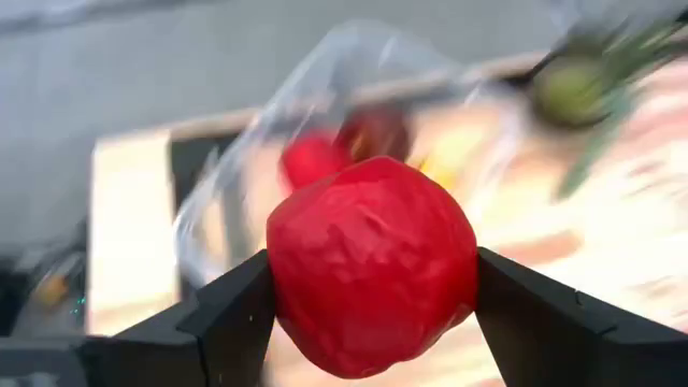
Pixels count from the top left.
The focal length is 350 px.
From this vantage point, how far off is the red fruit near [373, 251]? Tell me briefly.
Maybe 0.082 m.
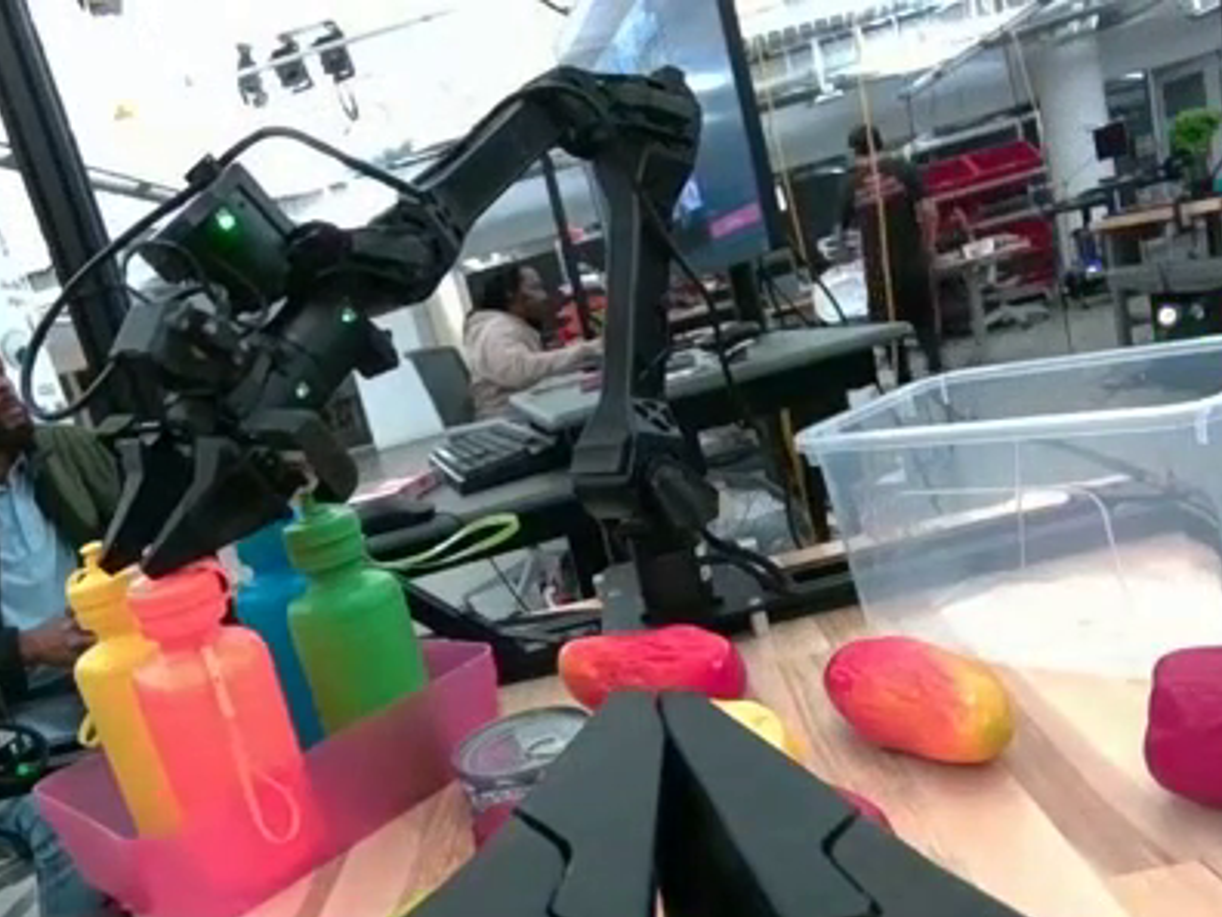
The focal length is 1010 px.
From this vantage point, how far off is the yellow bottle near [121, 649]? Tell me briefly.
Maybe 0.554 m.
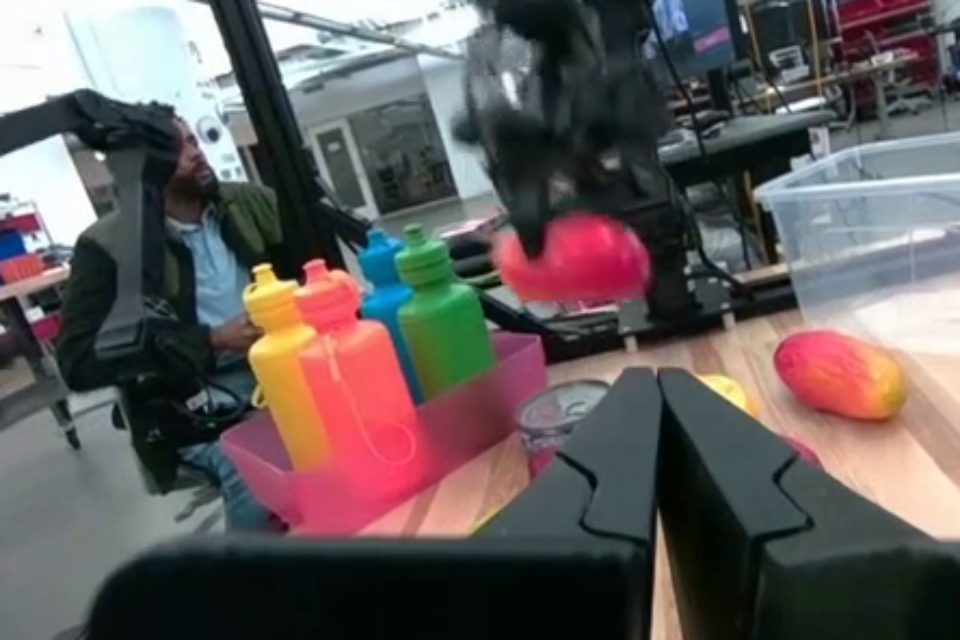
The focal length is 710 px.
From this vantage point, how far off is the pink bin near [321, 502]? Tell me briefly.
Maybe 0.518 m.
